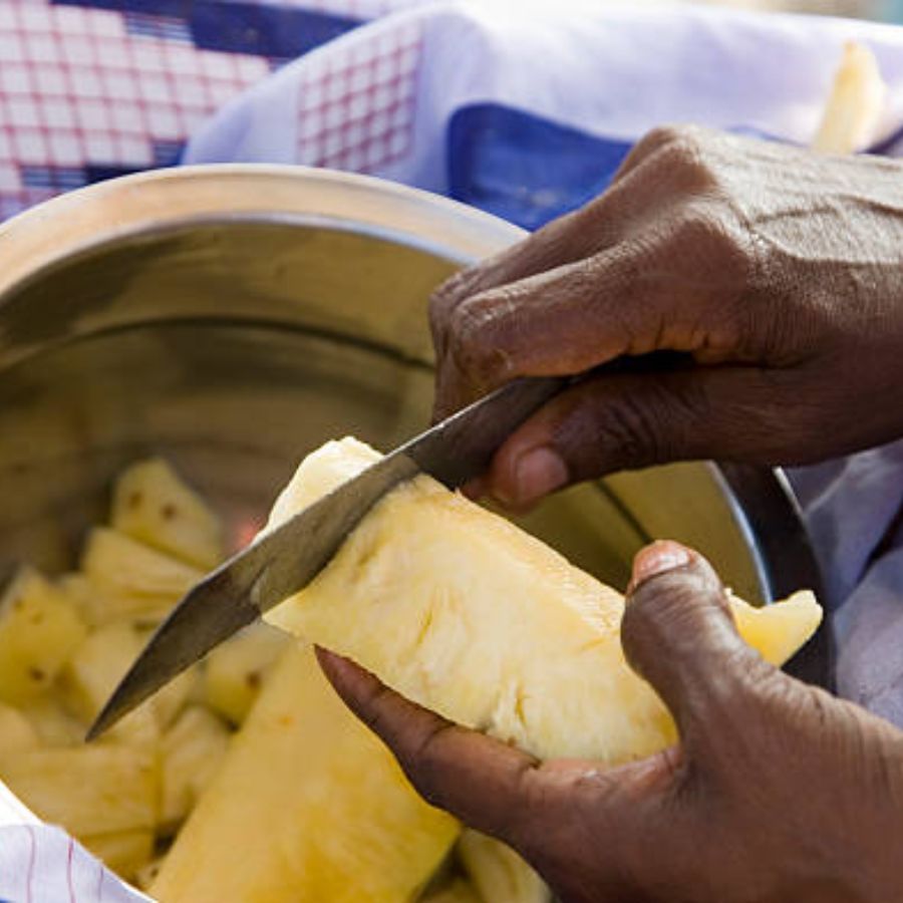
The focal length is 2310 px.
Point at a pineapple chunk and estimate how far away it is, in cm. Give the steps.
Location: (487, 620)
Edge pixels: (274, 520), (776, 660)
Apparent size = sqrt((776 - 274)**2 + (660 - 520)**2) = 521 px
Physical size ~ 13.7 cm
Depth = focal length * physical size / apparent size = 2310 * 13.7 / 521 = 60.7 cm
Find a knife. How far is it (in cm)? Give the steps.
Location: (319, 538)
Edge pixels: (90, 730), (564, 377)
Apparent size = sqrt((564 - 90)**2 + (730 - 377)**2) = 591 px
Physical size ~ 15.4 cm
Depth = focal length * physical size / apparent size = 2310 * 15.4 / 591 = 60.2 cm
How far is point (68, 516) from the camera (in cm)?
77.7
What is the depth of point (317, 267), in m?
0.75
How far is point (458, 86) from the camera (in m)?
0.85
